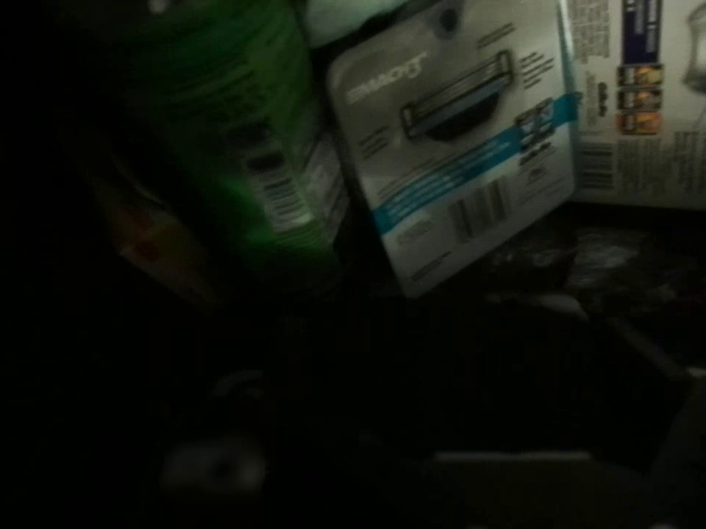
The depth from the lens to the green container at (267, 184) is 19.2 centimeters.
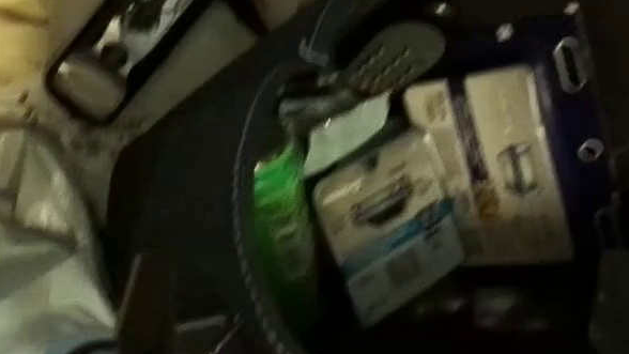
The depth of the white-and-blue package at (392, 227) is 54.1 centimeters.
